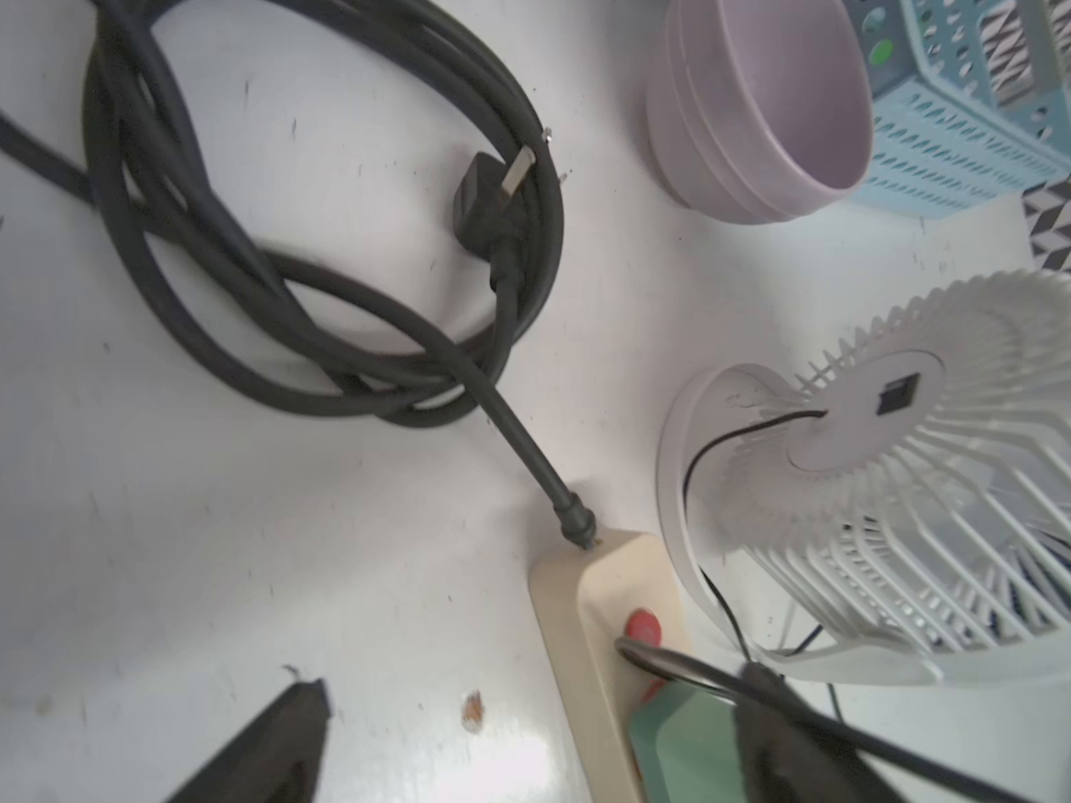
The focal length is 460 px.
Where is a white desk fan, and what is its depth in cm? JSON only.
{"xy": [920, 510], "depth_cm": 14.5}
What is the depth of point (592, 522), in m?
0.17
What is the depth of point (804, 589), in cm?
17.8
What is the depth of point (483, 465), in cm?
17.7
